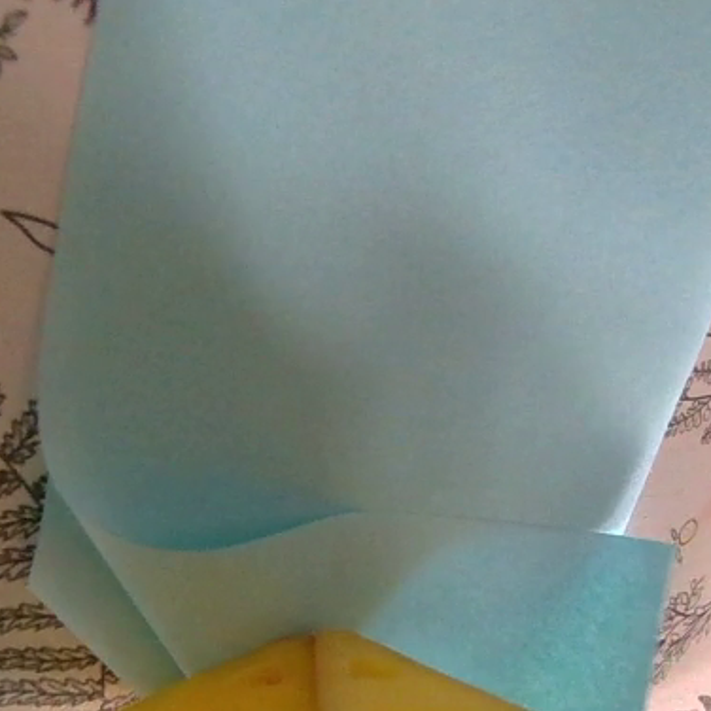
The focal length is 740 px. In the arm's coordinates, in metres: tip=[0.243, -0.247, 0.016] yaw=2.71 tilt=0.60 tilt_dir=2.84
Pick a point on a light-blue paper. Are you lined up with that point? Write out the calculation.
Light-blue paper: at (407, 212)
Spot straight below the gripper: (310, 665)
Error right in the image ≈ 0.012 m
Error up in the image ≈ 0.056 m
Image right, in the arm's axes = (cos(yaw), sin(yaw)) = (cos(2.71), sin(2.71)) = (-0.908, 0.418)
Image up, in the arm's axes = (-sin(yaw), cos(yaw)) = (-0.418, -0.908)
Move = error right × image right + error up × image up = 0.012 × (-0.908, 0.418) + 0.056 × (-0.418, -0.908) = (-0.034, -0.046) m
Goal = tip + move = (0.243, -0.247) + (-0.034, -0.046) = (0.209, -0.293) m
Distance to move = √((-0.034)² + (-0.046)²) = 0.057 m
Lined up (within 0.02 m)? 0.057 ≥ 0.02, so no
